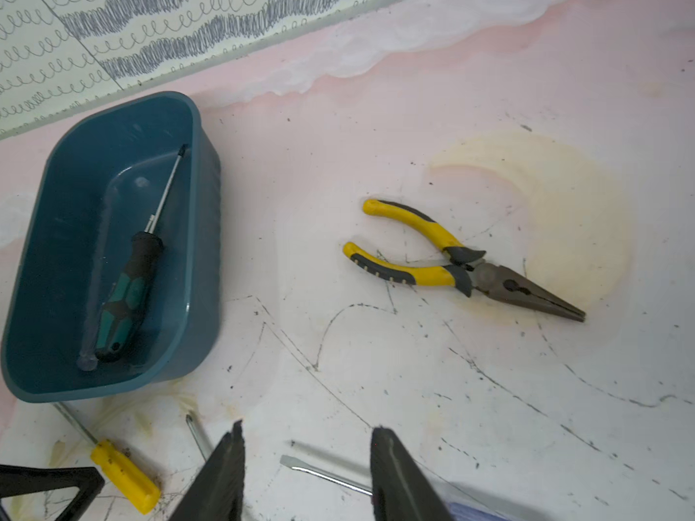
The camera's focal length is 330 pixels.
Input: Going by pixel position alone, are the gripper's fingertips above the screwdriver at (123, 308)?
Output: No
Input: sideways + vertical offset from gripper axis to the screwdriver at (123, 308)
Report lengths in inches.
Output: Left: 6.0 in, down: 2.8 in
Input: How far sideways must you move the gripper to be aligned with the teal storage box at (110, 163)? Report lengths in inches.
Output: Left: 8.4 in
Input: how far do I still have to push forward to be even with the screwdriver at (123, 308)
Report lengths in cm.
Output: 16.8 cm
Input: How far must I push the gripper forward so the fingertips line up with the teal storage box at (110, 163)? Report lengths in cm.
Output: 29.9 cm
